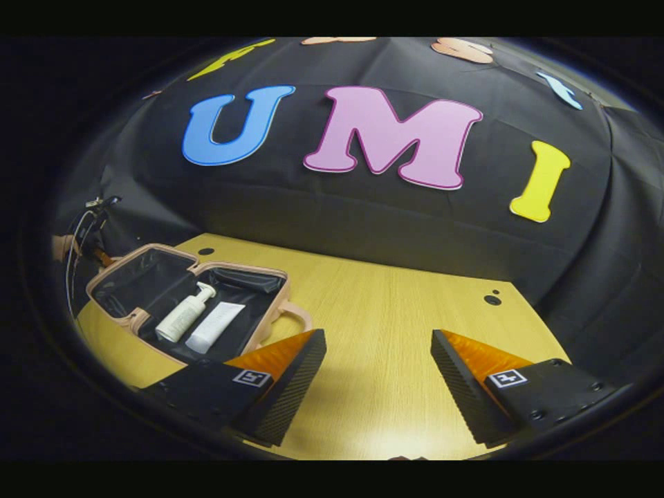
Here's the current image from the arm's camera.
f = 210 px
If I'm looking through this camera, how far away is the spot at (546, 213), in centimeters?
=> 34.1 cm
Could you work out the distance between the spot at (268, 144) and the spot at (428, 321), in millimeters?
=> 593 mm
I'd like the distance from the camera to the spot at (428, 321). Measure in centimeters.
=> 36.5 cm
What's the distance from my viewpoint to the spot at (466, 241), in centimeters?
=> 48.5 cm
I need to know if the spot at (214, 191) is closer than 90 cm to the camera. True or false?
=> True
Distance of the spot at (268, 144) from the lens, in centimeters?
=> 43.9 cm
